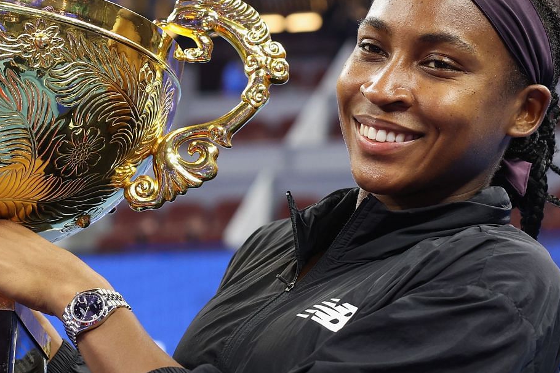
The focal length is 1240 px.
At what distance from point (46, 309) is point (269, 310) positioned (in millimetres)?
193

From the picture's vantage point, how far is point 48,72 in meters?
1.02

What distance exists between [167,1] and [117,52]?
30.1 feet

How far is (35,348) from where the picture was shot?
3.73 feet

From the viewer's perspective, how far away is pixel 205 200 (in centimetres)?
549

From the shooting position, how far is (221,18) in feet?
3.79

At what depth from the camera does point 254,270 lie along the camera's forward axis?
3.79ft

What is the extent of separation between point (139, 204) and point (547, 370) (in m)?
0.41

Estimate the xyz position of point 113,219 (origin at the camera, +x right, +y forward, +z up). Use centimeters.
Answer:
(-69, 516, -14)

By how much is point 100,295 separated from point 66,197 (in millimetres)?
206

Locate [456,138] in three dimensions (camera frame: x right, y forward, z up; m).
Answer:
(0.14, 0.99, 0.04)

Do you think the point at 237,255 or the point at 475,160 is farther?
the point at 237,255

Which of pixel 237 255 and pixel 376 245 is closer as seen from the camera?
pixel 376 245

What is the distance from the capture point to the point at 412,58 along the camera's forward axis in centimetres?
100

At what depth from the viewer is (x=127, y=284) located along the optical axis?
12.2 feet

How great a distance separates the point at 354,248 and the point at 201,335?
0.50 feet

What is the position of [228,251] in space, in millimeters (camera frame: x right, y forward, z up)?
(-158, 3783, -198)

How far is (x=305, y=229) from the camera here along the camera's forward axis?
3.52 feet

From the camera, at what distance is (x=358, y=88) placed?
1.03 m

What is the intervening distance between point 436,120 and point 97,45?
293 millimetres
